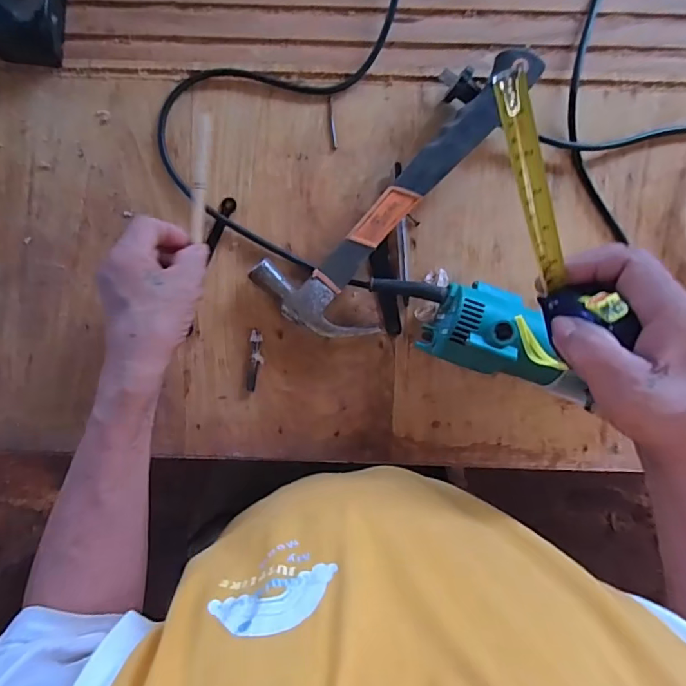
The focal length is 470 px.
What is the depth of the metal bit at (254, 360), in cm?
47.6
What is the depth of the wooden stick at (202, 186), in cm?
42.5
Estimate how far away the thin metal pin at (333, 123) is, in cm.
46.8
